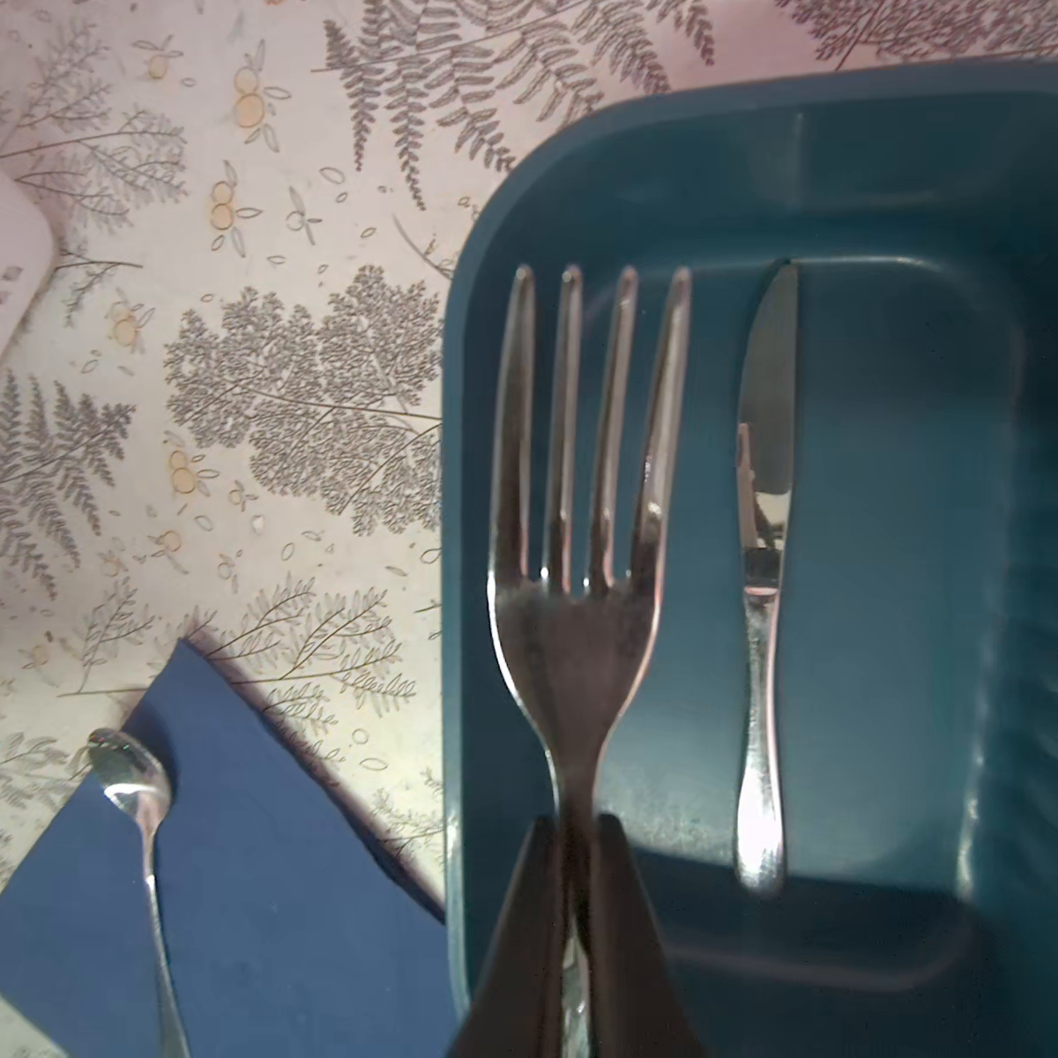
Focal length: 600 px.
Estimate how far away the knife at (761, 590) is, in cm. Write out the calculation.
True size ≈ 18.8 cm
Endpoints: (755, 894), (769, 285)
Size in the image = √((769 - 755)² + (894 - 285)²) = 609 px
Depth = focal length × true size / size in the image = 600 × 18.8 / 609 = 18.5 cm
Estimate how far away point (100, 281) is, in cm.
23.7
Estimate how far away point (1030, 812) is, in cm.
16.6
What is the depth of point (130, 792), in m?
0.24
